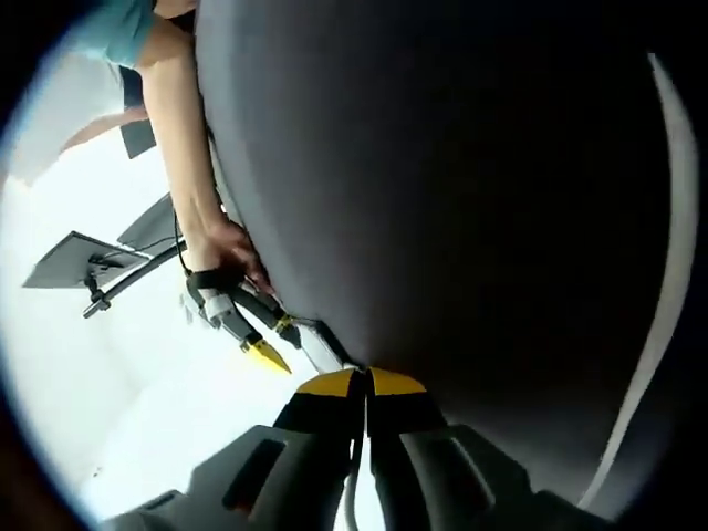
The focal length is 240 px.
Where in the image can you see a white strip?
(677,278)

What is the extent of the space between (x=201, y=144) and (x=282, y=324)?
0.824 ft

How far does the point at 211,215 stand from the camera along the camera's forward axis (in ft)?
0.744

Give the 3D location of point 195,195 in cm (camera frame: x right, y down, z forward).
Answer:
(-18.5, -8.0, 20.9)

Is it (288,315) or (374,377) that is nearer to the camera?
(374,377)

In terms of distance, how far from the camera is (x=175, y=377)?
0.516 metres

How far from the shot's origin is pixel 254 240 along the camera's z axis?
260mm

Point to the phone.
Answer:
(466,199)

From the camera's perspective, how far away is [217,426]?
524mm

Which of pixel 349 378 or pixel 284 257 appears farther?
pixel 284 257

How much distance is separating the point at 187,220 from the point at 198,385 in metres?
0.628

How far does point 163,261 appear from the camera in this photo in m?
0.578

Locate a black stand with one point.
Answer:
(84, 254)

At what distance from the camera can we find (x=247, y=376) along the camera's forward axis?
60.2 centimetres

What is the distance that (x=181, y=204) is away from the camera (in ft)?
0.671

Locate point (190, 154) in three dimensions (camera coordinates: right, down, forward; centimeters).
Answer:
(-19.0, -12.6, 19.1)

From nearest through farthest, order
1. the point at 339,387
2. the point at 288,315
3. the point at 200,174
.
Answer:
the point at 339,387
the point at 200,174
the point at 288,315

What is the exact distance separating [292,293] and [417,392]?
15.9 centimetres

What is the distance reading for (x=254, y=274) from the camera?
275 mm

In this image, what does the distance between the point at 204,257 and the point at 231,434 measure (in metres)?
0.681

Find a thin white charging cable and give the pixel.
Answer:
(352, 487)
